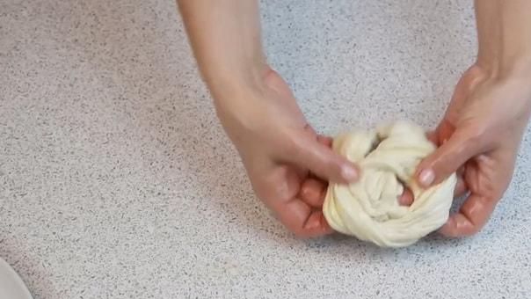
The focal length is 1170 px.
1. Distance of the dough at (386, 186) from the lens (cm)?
101.2 cm.
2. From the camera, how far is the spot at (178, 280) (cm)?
105.1 cm.
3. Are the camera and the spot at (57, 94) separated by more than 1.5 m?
No.
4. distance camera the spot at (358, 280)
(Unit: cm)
104.3 cm.
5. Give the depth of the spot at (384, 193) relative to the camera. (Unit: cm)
101.1 cm.
